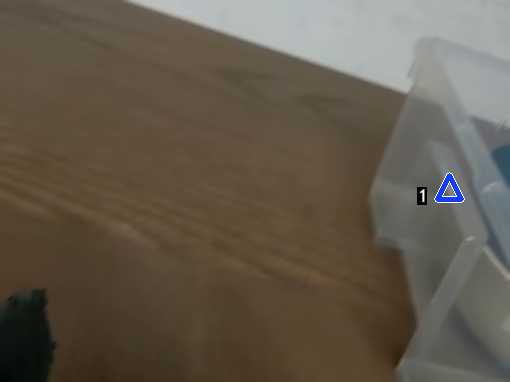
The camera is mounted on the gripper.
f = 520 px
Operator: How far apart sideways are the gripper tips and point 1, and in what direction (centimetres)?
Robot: 8.7 cm to the right to line up with point 1.
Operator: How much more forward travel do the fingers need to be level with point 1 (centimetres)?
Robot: I'd say 16.3 cm.
